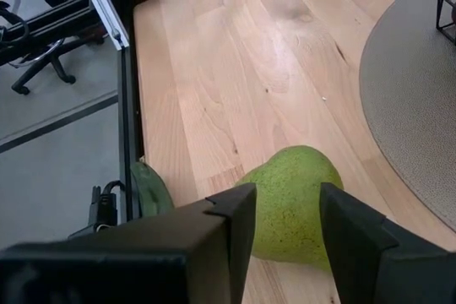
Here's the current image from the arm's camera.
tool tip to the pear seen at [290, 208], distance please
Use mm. 41
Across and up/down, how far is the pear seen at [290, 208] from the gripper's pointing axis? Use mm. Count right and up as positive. (7, -24)
